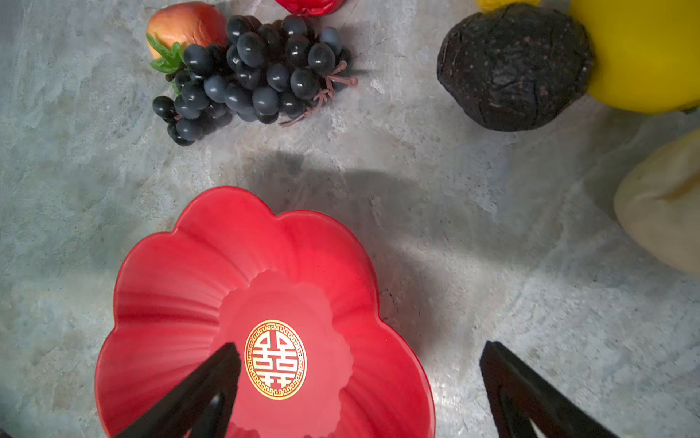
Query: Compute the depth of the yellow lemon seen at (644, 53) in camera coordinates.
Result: The camera is 11.4 centimeters from the yellow lemon seen at (644, 53).
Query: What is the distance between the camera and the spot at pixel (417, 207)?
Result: Approximately 18.3 centimeters.
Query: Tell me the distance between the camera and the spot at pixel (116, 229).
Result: 26.8 centimeters or so.
